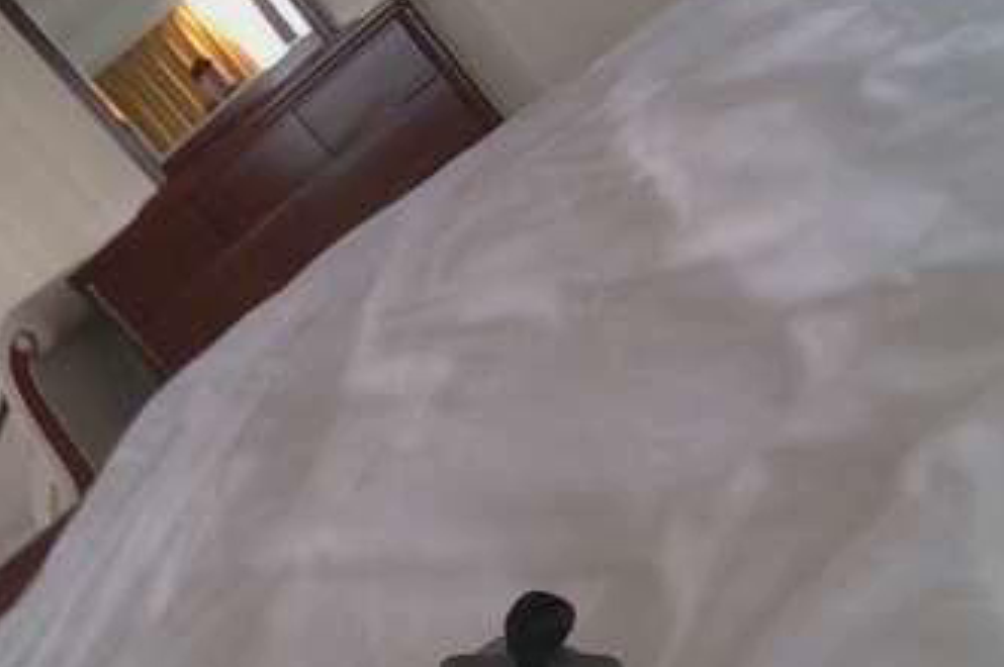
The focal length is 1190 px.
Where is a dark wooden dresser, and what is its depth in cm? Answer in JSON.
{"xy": [295, 165], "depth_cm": 306.0}
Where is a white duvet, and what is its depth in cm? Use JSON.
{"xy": [944, 347], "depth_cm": 38.0}
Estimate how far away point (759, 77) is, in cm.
72.1
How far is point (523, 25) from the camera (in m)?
3.385
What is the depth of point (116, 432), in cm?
320.2
